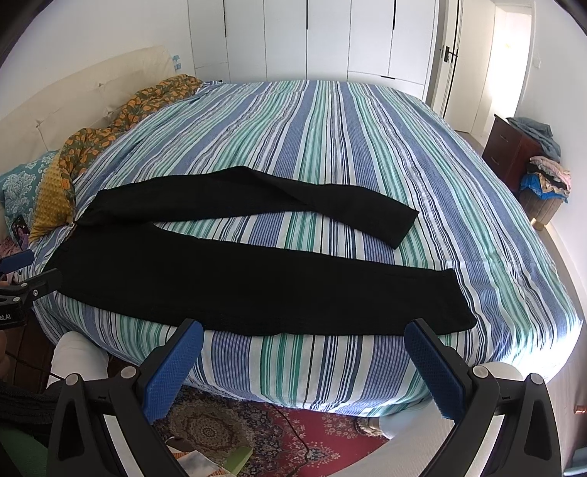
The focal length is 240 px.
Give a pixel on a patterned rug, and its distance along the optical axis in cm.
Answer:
(260, 430), 55.2 cm

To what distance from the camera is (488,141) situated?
56.05 inches

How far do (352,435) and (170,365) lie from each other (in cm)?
74.9

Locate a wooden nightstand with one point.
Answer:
(511, 149)

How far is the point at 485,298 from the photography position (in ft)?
1.019

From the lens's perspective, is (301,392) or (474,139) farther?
(474,139)

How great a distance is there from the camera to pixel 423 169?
1.962ft

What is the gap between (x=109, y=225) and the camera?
47.6 centimetres

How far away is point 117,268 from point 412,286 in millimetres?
543

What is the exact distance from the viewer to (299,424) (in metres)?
0.568

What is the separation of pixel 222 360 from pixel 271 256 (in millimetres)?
186

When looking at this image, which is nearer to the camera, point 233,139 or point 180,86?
point 233,139

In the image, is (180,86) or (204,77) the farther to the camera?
(204,77)

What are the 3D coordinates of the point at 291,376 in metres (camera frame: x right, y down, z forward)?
(-0.004, 0.180, 0.274)

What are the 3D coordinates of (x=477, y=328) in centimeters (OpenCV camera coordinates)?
(27.8, 13.3, 26.3)

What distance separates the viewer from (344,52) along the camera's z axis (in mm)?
1748

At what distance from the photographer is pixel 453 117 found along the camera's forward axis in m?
2.195

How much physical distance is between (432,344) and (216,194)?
528mm

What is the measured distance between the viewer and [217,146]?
2.428ft
